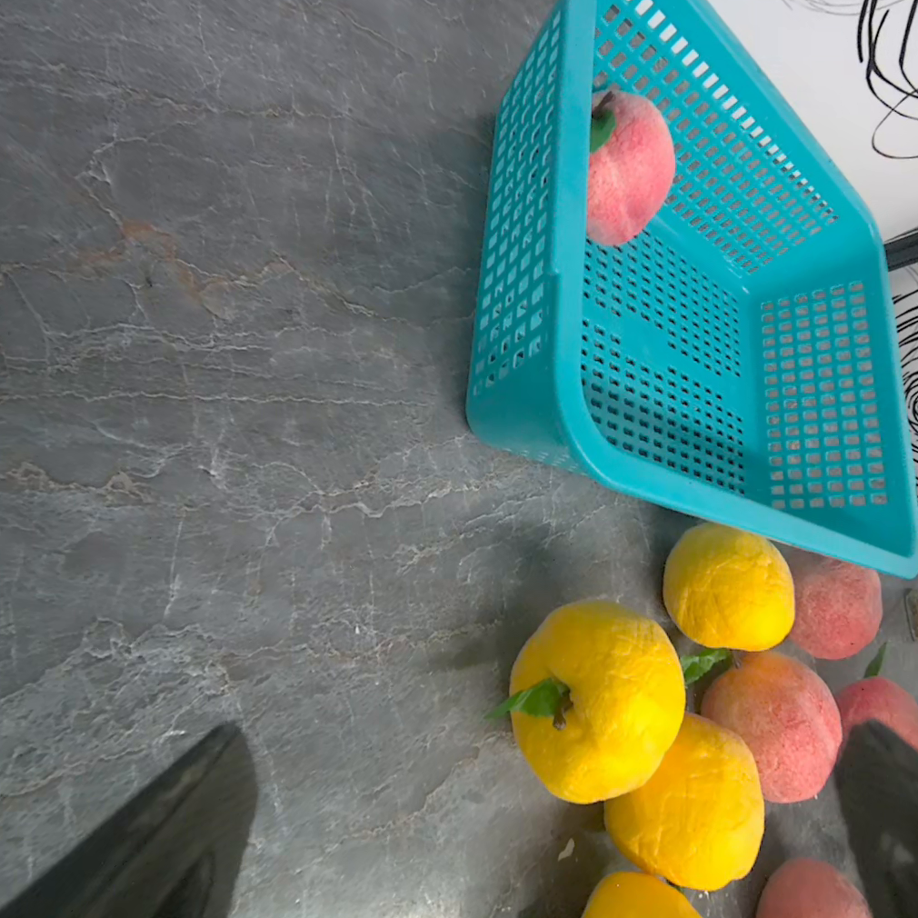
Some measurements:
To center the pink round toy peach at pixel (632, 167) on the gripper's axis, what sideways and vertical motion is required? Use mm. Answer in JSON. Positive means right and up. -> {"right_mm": 47, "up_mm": 46}
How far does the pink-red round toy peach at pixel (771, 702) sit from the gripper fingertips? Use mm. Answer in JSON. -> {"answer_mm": 306}
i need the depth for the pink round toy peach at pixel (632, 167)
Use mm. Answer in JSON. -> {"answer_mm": 327}
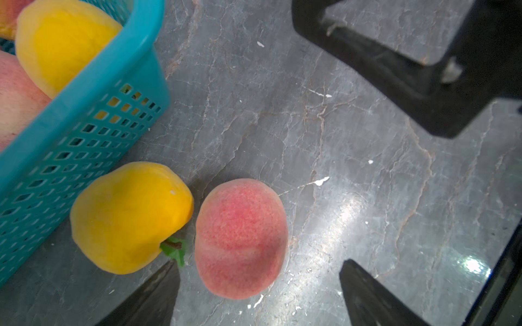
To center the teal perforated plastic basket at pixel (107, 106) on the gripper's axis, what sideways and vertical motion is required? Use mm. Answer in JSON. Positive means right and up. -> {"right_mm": -93, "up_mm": 67}
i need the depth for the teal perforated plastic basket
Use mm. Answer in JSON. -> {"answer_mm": 112}
